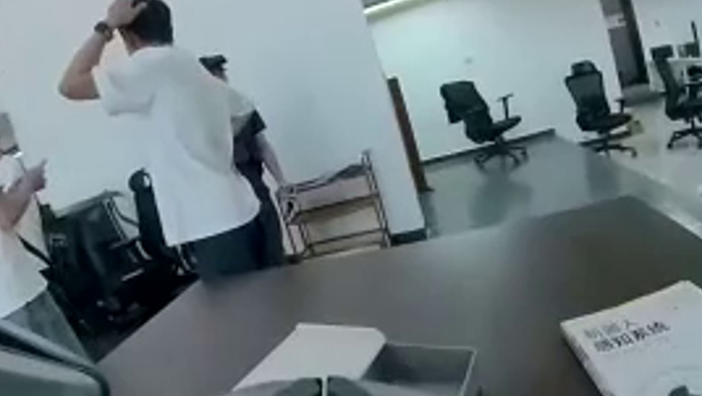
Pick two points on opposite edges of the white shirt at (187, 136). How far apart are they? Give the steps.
True size ≈ 64.7 cm
Endpoints: (146, 49), (232, 229)
Apparent size = sqrt((232 - 146)^2 + (229 - 49)^2) = 199 px
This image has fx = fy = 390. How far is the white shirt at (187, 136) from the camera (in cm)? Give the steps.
Depth = focal length * true size / apparent size = 390 * 64.7 / 199 = 126.8 cm
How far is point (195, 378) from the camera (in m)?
0.63
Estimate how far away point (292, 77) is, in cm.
278.6
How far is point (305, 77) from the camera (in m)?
2.77
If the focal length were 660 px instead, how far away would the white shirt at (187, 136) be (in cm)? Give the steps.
Depth = focal length * true size / apparent size = 660 * 64.7 / 199 = 214.6 cm
